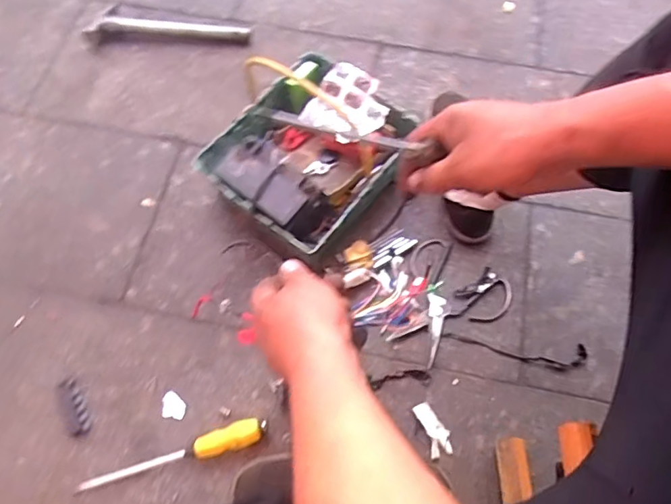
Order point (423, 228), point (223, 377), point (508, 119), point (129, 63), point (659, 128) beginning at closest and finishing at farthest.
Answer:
point (659, 128) < point (508, 119) < point (223, 377) < point (423, 228) < point (129, 63)

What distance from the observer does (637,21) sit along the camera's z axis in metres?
1.062

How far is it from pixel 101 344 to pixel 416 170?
1.868ft

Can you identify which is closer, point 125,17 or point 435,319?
point 435,319

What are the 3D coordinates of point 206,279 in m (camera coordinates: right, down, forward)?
(-0.200, 0.042, 0.807)

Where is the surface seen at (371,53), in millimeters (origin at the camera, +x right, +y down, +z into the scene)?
(70, -385, 1016)

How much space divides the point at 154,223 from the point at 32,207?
207mm

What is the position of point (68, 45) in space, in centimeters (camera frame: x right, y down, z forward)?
(-51.6, -39.9, 101.0)

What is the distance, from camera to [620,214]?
2.821 feet

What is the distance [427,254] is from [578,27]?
61.5 cm

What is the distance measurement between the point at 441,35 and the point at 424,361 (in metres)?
0.662

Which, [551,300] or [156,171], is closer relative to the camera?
[551,300]

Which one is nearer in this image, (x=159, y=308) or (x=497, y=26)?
(x=159, y=308)

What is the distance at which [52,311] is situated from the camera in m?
0.796

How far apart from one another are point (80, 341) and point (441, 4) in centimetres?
93.1

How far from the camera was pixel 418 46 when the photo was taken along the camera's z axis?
102.6cm

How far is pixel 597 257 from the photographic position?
2.739ft

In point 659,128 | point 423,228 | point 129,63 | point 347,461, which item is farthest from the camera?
point 129,63

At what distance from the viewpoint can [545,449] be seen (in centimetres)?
70.4

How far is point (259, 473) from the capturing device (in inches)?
25.22

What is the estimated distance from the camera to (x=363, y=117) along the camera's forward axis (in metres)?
0.833

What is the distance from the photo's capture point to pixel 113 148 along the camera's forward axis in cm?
91.7

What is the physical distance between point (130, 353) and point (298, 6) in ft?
2.462
